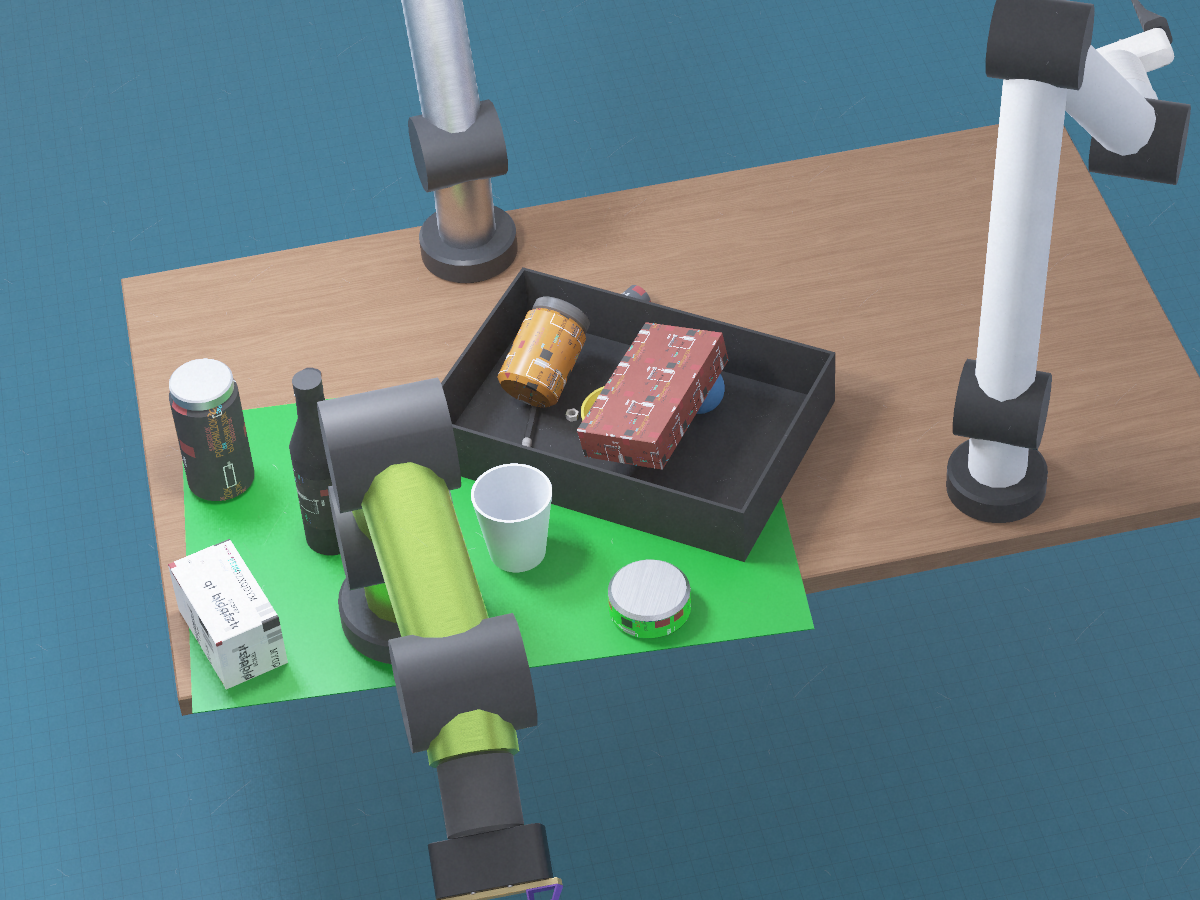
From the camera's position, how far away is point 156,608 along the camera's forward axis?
3.732m

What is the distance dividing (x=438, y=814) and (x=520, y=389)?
27.80 inches

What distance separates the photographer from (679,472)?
297.4 cm

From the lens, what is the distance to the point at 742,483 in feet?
9.703

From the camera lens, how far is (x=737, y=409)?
3.037 meters

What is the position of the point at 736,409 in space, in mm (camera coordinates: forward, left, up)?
(3038, -151, 45)

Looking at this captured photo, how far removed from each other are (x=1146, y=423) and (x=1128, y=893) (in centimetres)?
65.7

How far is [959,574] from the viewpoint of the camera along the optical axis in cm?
370.3

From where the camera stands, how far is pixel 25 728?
359.5 cm

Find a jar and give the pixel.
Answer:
[544,352]

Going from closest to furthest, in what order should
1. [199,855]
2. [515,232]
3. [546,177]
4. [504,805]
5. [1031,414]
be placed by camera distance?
[504,805]
[1031,414]
[515,232]
[199,855]
[546,177]

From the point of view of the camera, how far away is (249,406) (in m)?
3.086

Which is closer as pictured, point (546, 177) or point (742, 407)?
point (742, 407)

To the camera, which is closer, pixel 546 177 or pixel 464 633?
pixel 464 633

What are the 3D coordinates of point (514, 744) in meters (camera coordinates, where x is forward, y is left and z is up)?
(2.472, 0.077, -0.265)

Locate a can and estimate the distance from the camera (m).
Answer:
[649, 599], 2.804 m

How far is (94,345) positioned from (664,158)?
3.098 feet

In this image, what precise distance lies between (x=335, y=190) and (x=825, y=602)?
115.3 cm

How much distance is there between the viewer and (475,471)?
2.973m
